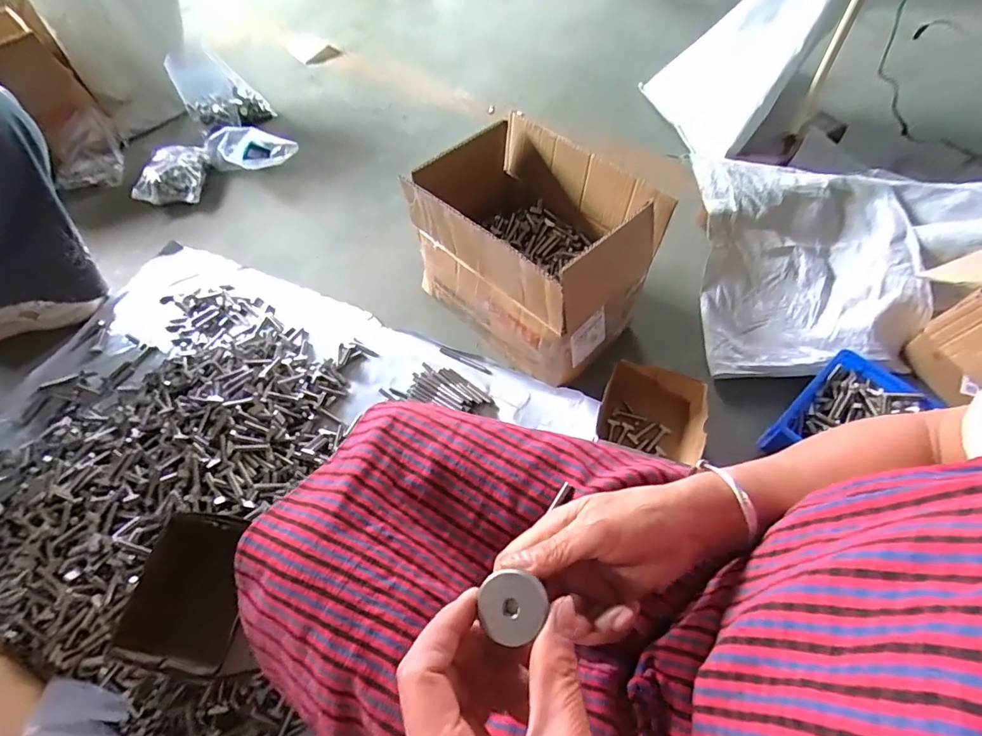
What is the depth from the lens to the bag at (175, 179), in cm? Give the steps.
Edges: (133, 185), (204, 185)
Physical size parallel to the image plane ≈ 16.5 cm
Size in the image = 204 - 133 = 71 px
Focal length ≈ 480 px
Distance = focal length × physical size / size in the image = 480 × 16.5 / 71 = 111.5 cm
